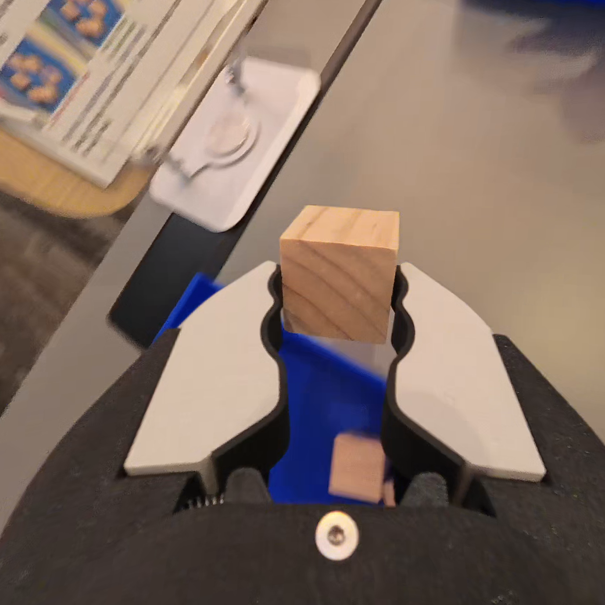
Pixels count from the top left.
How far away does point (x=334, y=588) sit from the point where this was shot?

4.6 cm

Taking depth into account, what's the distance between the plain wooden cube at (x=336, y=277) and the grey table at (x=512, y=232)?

25.5 cm

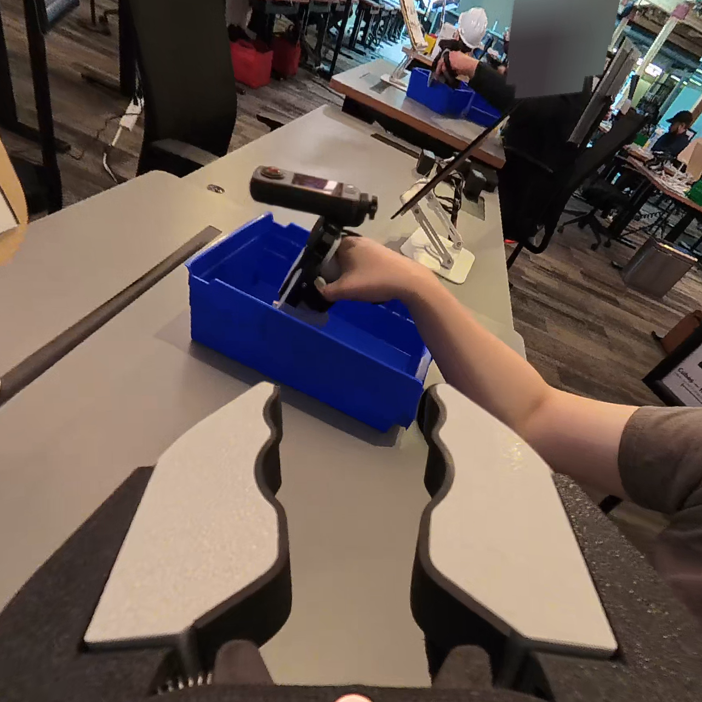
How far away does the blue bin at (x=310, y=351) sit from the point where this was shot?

49.3 cm

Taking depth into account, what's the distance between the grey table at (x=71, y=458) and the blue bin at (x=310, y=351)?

24.8 cm

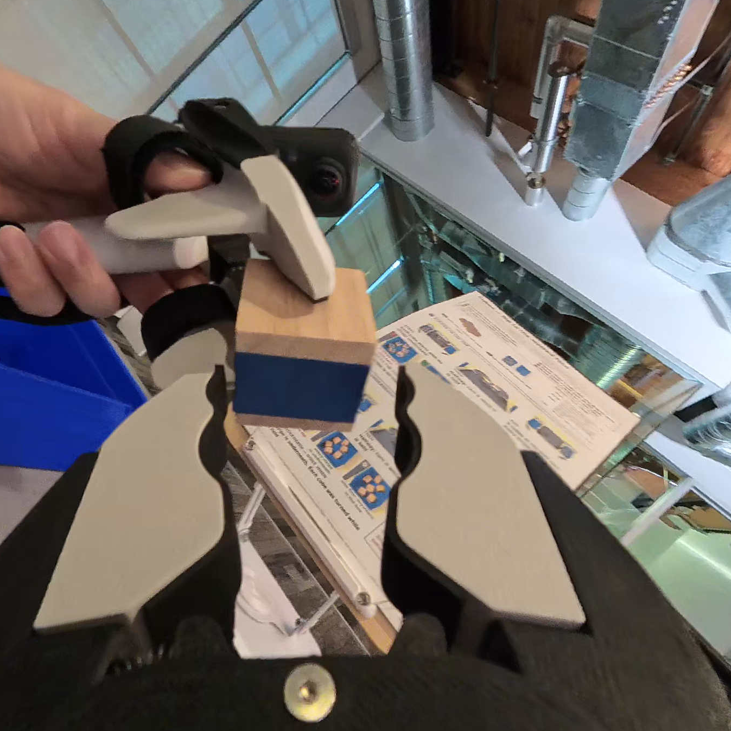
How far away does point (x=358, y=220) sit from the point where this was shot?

469.4 cm

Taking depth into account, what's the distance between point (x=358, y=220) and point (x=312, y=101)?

140.1 cm

